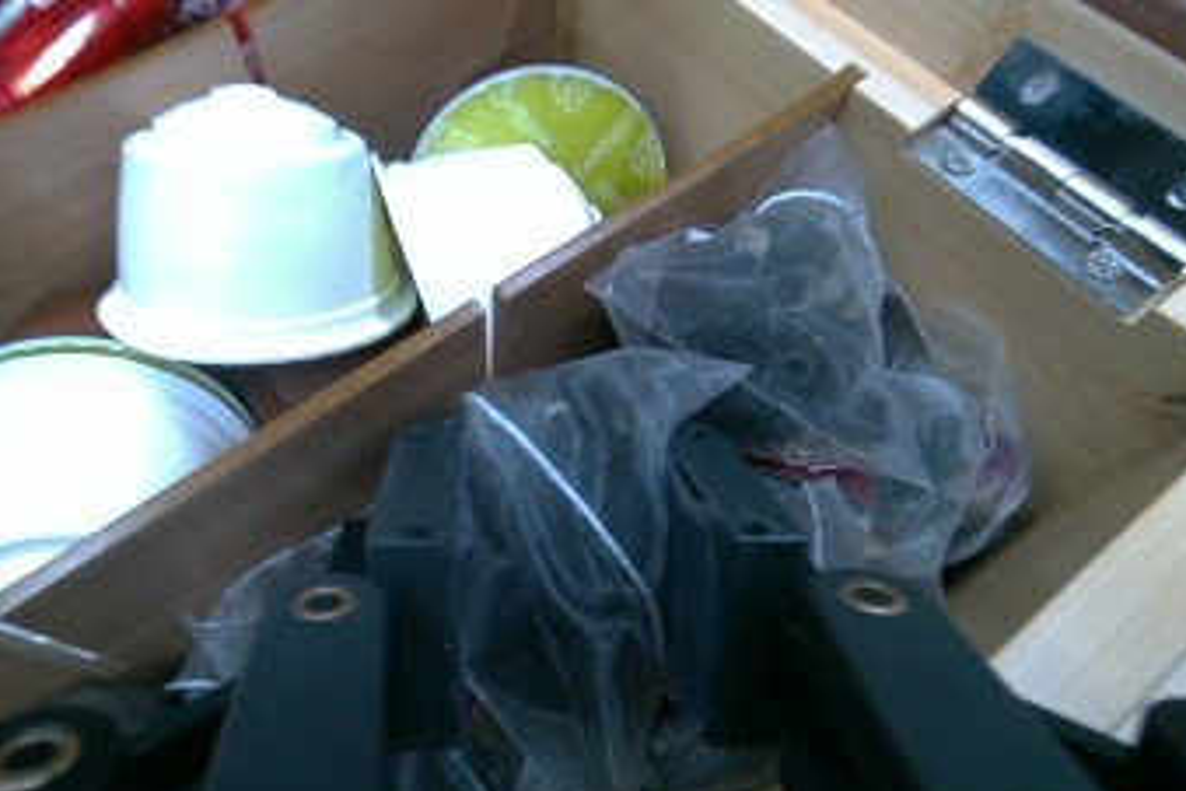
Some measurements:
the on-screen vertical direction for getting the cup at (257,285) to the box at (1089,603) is down
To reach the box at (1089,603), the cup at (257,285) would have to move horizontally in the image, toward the right.
